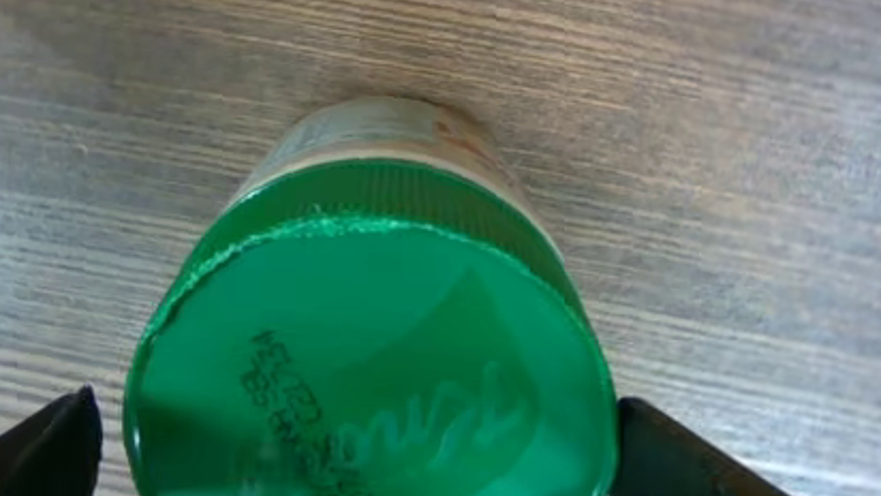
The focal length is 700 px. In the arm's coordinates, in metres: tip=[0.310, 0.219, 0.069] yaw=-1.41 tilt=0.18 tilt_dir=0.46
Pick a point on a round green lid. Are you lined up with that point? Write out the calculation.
Round green lid: at (381, 370)
Going straight down, the gripper lands at: (350, 430)
Offset right in the image: about 0.005 m
Offset up in the image: about 0.015 m
Image right, in the arm's axes = (cos(yaw), sin(yaw)) = (cos(-1.41), sin(-1.41)) = (0.160, -0.987)
Image up, in the arm's axes = (-sin(yaw), cos(yaw)) = (0.987, 0.160)
Move = offset right * image right + offset up * image up = 0.005 * (0.160, -0.987) + 0.015 * (0.987, 0.160) = (0.016, -0.003) m
Goal = tip + move = (0.310, 0.219) + (0.016, -0.003) = (0.326, 0.216) m
Length of the move = sqrt(0.016^2 + (-0.003)^2) = 0.016 m
Lined up (within 0.02 m)? 0.016 < 0.02, so yes
